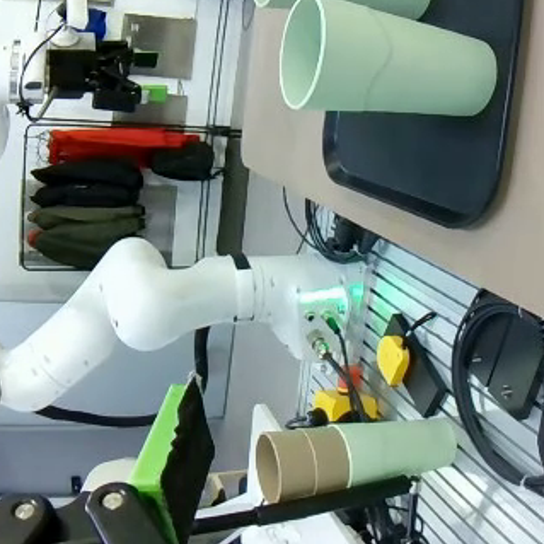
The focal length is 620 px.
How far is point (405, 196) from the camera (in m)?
0.602
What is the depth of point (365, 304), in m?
0.975
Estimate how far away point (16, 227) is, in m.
3.877
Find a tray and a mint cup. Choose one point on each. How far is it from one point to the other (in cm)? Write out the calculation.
Tray: pixel (434, 167), depth ≈ 56.6 cm
Mint cup: pixel (350, 57), depth ≈ 41.4 cm
Gap in the image plane ≈ 9.9 cm
Depth gap = 56.6 - 41.4 = 15.2 cm
Total distance = √(gap in the image plane² + depth gap²) = √(9.9² + 15.2²) = 18.1 cm
